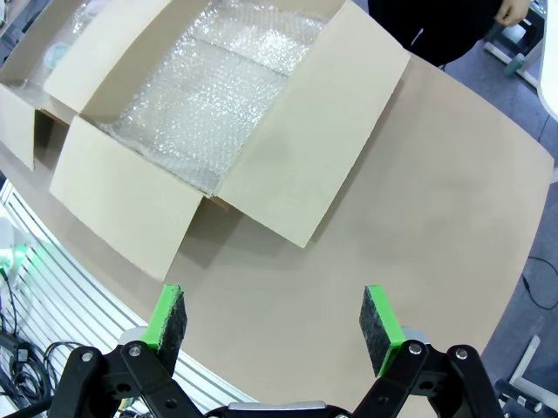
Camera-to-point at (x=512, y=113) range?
Around 50.6 inches.
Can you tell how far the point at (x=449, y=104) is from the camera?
I'd estimate 17.4 inches.
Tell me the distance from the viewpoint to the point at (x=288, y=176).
Depth: 14.9 inches.
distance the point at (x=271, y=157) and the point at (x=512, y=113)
About 63.4 inches, straight-line.
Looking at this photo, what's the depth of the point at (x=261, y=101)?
Close to 18.2 inches.
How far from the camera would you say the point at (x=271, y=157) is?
Roughly 14.5 inches.
